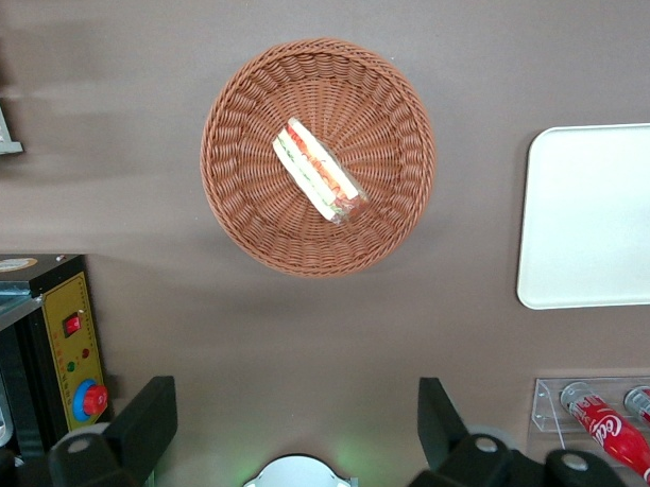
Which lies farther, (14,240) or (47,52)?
(14,240)

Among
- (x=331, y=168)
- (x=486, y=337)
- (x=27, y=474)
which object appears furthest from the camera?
(x=486, y=337)

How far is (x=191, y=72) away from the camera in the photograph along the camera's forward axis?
0.541 metres

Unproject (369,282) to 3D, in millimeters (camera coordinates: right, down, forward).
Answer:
(66, 59, 616)

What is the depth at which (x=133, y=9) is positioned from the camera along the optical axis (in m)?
0.523

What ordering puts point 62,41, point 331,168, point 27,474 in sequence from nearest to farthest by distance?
point 27,474, point 331,168, point 62,41

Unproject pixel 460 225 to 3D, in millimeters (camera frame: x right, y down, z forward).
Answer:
(196, -26, 592)

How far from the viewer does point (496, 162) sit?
568 mm

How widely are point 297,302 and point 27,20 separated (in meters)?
0.506

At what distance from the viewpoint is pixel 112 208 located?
1.932 ft

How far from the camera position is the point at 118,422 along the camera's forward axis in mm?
115

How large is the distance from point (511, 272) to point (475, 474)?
574 millimetres

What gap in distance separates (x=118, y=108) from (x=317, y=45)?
0.280 m

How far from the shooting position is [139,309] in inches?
24.80

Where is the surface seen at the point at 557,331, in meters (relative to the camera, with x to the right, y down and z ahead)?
(0.365, 0.139, 0.635)

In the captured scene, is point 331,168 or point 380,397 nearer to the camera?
point 331,168

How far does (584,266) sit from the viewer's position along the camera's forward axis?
0.605 metres

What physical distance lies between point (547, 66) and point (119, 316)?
0.705 m

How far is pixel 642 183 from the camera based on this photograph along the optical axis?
1.874 feet

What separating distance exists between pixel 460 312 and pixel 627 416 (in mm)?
338

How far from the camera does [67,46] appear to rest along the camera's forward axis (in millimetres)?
534

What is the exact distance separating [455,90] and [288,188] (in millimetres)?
257
